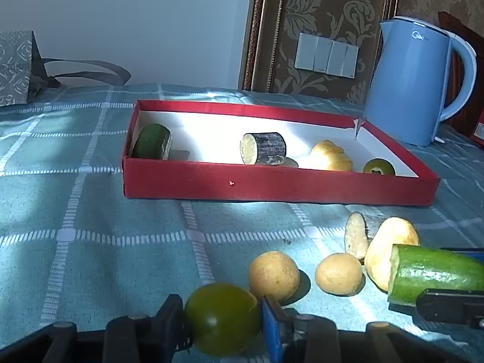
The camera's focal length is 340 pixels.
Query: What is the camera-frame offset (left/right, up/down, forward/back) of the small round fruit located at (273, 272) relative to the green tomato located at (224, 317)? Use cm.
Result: right: 2.6, then up: 1.1, then forward: 4.7
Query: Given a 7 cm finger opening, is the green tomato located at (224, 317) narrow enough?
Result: yes
